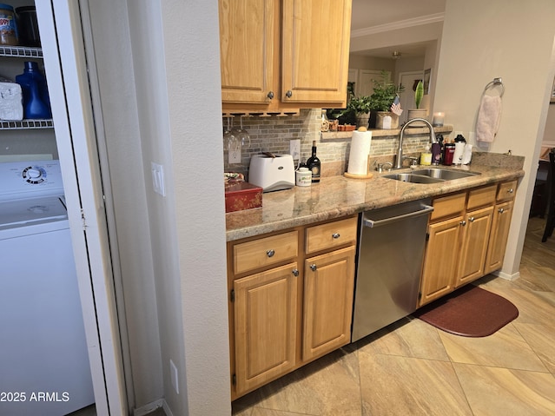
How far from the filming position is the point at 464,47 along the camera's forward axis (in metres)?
3.07

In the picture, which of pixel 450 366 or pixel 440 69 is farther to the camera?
pixel 440 69

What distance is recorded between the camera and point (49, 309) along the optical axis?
1.47 meters

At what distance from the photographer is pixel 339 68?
195 cm

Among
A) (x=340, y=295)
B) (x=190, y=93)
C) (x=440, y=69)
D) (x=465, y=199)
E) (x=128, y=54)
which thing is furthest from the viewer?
(x=440, y=69)

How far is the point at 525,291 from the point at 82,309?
3098 millimetres

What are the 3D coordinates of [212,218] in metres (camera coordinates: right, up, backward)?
(-0.23, -0.04, -1.29)

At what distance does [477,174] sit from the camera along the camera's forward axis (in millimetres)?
2707

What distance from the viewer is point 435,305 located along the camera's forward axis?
266 centimetres

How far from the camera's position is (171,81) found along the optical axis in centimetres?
110

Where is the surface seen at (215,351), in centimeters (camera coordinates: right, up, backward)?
(-24, -57, -144)

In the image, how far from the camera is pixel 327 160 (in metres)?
2.46

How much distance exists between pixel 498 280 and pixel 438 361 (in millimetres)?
1378

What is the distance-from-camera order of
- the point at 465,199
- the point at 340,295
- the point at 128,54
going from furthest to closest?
the point at 465,199
the point at 340,295
the point at 128,54

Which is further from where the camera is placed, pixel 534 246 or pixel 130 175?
pixel 534 246

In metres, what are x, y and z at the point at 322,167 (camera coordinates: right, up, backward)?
(0.30, 0.28, -2.46)

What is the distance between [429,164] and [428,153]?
3.7 inches

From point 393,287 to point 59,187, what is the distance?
1.87 metres

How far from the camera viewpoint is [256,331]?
1624mm

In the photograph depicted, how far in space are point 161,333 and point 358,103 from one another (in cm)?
199

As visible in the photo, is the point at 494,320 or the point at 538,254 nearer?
the point at 494,320

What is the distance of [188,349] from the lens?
137 centimetres

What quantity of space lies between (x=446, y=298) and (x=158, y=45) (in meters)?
2.61
